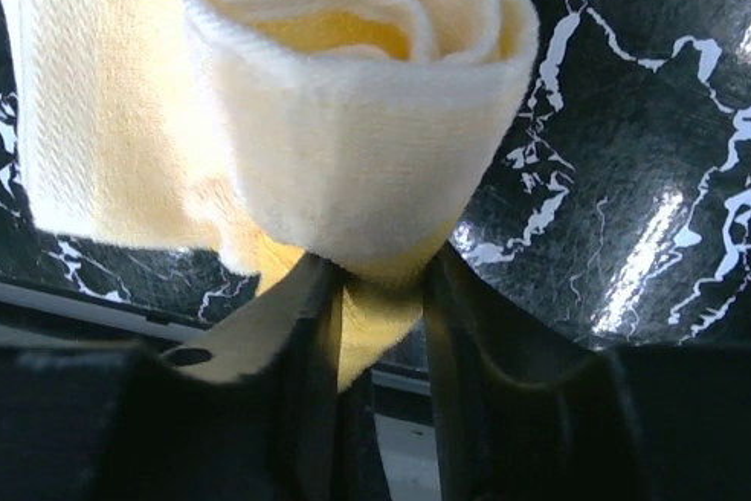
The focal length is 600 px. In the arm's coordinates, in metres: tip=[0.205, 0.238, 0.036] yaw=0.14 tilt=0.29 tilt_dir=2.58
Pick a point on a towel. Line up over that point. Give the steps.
Towel: pixel (272, 52)
Where the gripper would land: (382, 244)
Offset right in the image: about -0.014 m
Offset up in the image: about 0.061 m
Image right, in the arm's axes = (cos(yaw), sin(yaw)) = (cos(0.14), sin(0.14)) = (0.990, 0.140)
Image up, in the arm's axes = (-sin(yaw), cos(yaw)) = (-0.140, 0.990)
Move = offset right * image right + offset up * image up = -0.014 * (0.990, 0.140) + 0.061 * (-0.140, 0.990) = (-0.022, 0.058) m
Target = tip + move = (0.205, 0.238) + (-0.022, 0.058) = (0.183, 0.296) m
Length of the move = sqrt((-0.022)^2 + 0.058^2) = 0.062 m
Lined up to begin with (within 0.02 m)? 0.062 >= 0.02, so no
